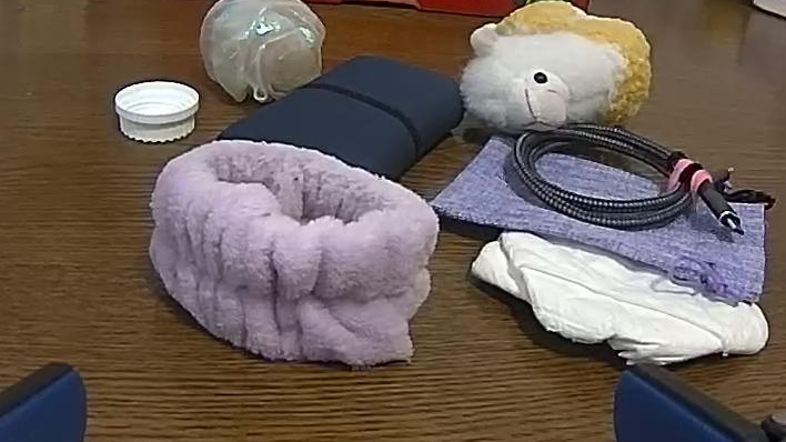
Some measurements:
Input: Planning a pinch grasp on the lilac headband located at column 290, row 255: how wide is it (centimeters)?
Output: The lilac headband located at column 290, row 255: about 9 cm.
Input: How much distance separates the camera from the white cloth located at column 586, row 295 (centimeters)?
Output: That's 29 cm.
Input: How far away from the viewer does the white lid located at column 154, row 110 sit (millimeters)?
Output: It's 395 mm away.
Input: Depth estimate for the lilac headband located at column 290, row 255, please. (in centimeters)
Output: The camera is 24 cm from the lilac headband located at column 290, row 255.
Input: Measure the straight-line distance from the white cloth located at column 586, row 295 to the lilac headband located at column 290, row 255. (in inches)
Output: 5 in
